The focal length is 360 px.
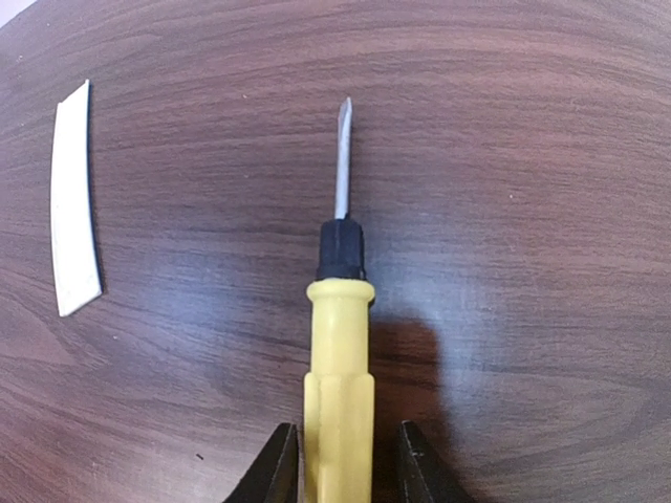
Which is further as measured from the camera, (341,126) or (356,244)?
(341,126)

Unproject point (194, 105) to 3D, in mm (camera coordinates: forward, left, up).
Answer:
(146, 68, 67)

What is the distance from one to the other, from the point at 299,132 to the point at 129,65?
0.449 feet

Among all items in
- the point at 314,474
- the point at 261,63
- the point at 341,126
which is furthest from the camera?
the point at 261,63

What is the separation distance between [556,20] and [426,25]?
71 mm

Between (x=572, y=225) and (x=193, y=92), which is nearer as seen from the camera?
(x=572, y=225)

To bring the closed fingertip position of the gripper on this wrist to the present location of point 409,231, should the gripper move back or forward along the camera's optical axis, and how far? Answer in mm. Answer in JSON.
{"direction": "forward", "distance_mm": 21}

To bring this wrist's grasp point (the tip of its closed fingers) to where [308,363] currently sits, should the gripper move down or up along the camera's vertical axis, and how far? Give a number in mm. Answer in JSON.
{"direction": "up", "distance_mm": 19}

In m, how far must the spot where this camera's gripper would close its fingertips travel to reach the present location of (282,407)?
0.02

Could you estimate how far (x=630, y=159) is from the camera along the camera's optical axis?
0.11m

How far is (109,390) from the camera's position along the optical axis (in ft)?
0.37

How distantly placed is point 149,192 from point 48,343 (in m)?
0.09

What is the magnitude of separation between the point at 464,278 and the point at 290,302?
0.06 meters

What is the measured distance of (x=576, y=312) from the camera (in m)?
0.10

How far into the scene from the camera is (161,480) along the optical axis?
0.328ft

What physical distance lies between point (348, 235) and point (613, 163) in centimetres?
10.8

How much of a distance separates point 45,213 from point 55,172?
0.02m

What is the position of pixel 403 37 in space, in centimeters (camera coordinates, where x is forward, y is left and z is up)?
(13.9, -2.8, 9.5)

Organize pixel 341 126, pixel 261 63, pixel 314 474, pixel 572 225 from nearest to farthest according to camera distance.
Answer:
pixel 314 474 < pixel 572 225 < pixel 341 126 < pixel 261 63

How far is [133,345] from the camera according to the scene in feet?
0.38

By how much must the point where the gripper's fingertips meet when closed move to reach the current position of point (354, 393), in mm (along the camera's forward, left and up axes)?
(-7, -2, 18)

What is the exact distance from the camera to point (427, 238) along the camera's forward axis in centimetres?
11.1

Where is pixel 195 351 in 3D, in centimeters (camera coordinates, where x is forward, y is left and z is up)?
(11.2, 5.0, -3.5)

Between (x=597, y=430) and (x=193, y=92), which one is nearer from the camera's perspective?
(x=597, y=430)

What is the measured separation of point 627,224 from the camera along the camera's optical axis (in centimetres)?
10.0

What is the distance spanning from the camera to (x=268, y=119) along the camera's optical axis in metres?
0.14

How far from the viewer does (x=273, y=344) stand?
0.11 m
